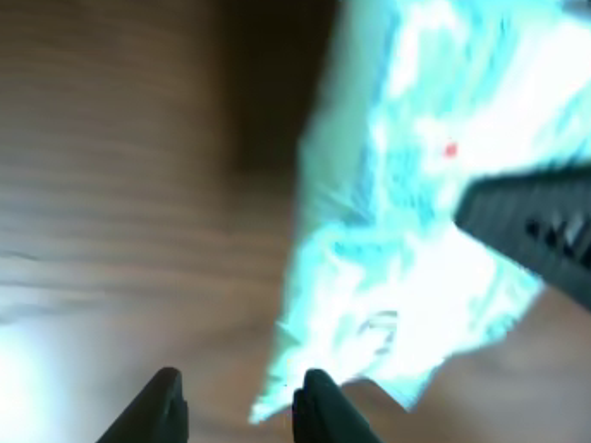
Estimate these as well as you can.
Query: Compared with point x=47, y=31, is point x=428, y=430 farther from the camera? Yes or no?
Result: yes
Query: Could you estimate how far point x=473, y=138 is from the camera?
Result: 0.125 m
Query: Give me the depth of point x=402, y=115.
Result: 0.117 m
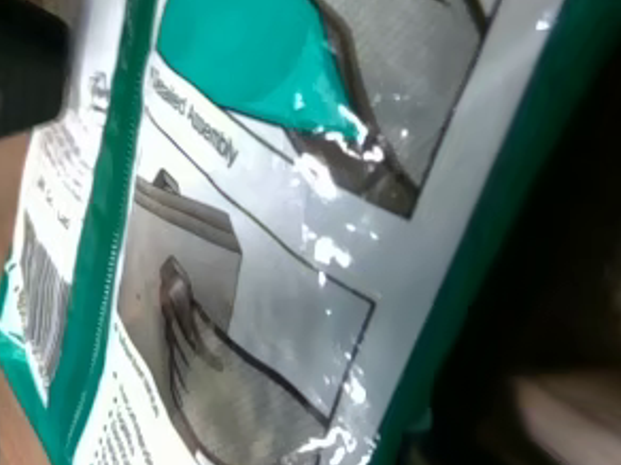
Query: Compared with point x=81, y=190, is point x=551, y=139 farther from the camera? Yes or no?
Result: no
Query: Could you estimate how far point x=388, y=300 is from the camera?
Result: 0.087 m
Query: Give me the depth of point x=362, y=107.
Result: 0.083 m
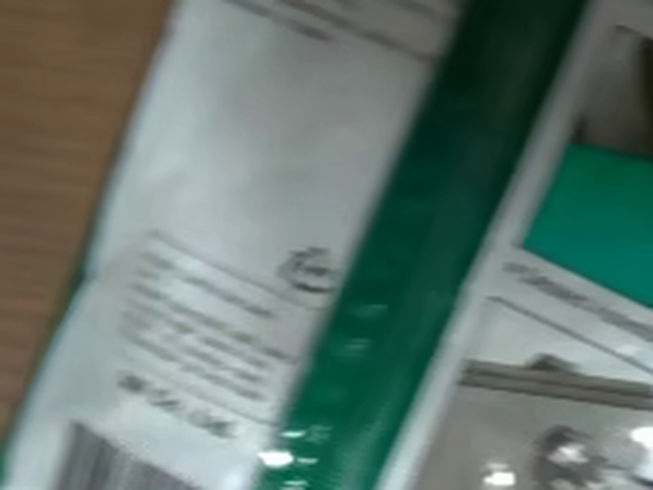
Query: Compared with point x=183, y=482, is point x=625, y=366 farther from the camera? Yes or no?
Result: no
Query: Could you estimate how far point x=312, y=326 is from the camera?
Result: 0.160 m
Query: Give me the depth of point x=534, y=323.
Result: 0.146 m
